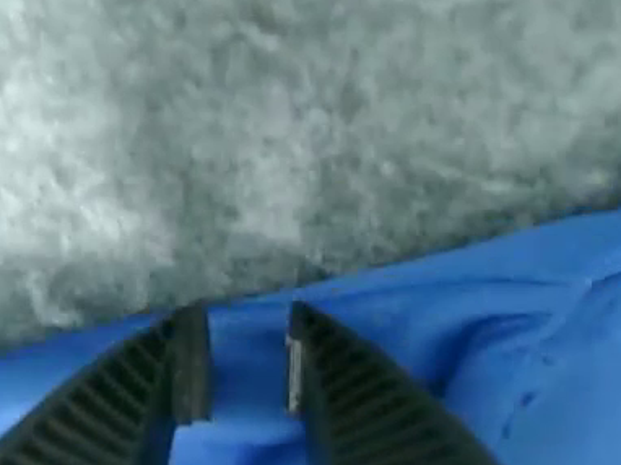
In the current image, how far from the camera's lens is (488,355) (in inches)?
5.12

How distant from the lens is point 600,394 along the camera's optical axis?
14.3 cm

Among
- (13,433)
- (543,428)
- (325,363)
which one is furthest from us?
(543,428)

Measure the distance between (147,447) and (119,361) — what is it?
0.016 metres

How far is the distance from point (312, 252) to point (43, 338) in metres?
0.055

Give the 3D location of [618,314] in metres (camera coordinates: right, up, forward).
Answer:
(0.054, -0.014, 0.135)

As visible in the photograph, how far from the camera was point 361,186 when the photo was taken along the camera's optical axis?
129 millimetres

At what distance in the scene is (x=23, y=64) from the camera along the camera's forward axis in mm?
112

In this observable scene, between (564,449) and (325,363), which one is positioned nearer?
(325,363)

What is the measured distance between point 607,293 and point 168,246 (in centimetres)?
7.7

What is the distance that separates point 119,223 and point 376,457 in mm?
61

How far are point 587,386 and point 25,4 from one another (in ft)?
0.387

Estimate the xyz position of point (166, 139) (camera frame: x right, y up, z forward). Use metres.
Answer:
(-0.024, 0.016, 0.121)

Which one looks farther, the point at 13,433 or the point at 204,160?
the point at 204,160

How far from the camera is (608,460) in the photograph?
0.144m

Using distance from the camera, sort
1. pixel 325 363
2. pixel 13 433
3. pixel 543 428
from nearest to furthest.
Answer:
pixel 13 433, pixel 325 363, pixel 543 428

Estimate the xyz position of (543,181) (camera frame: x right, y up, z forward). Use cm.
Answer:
(4.1, 0.9, 13.2)

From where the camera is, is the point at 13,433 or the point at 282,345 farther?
the point at 282,345

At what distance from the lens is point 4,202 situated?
124 millimetres

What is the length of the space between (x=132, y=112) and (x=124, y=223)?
21 millimetres

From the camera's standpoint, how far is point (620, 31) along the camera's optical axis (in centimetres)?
12.0

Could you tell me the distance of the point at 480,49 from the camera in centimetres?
11.9

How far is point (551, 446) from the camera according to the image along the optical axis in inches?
5.56
